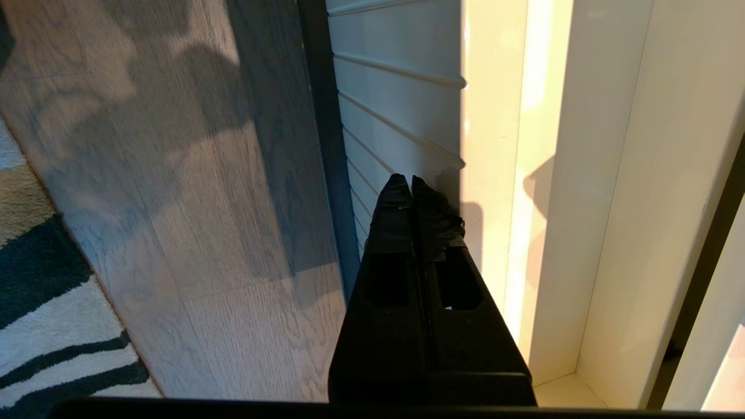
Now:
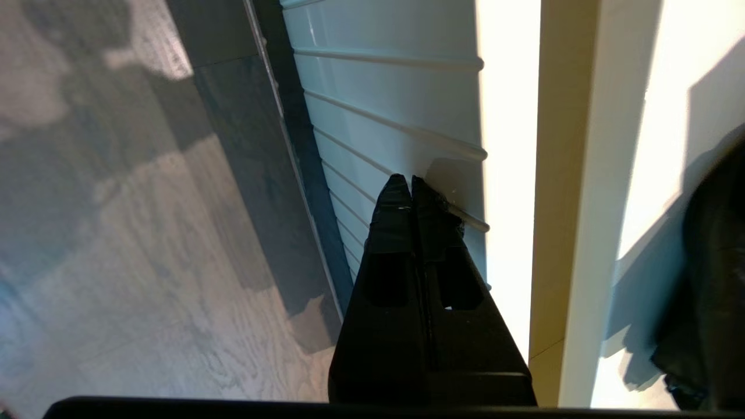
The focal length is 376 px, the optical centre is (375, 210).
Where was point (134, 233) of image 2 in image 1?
[251, 192]
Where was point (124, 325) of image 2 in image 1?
[226, 274]
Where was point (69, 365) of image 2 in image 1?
[178, 300]
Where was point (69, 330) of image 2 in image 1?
[184, 269]
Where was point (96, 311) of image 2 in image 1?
[208, 257]
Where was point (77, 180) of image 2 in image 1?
[217, 139]
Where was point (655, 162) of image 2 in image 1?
out of view
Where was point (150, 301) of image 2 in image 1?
[251, 256]
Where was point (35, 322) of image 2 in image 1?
[161, 257]
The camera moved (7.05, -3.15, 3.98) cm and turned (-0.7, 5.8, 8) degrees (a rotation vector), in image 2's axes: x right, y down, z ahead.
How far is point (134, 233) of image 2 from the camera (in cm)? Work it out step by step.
In image 1: (251, 192)
Lens distortion: small
With the camera's turn undone = (251, 192) rotated by (0.7, -5.8, -8) degrees = (206, 207)
Disparity in x = 206 - 134 = 72 px
Pixels from centre = 206 - 375 = -169 px
Depth = (focal length * move right - pixels from centre * move ahead) / disparity = (376 * 7.05 - (-169) * 3.98) / 72 = (2650.8 - (-672.62)) / 72 = 3323.42 / 72 = 46.2 cm
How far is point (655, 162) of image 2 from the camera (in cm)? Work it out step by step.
In image 1: out of view, so can't triangulate
Depth by eye ≈ 12.2 cm
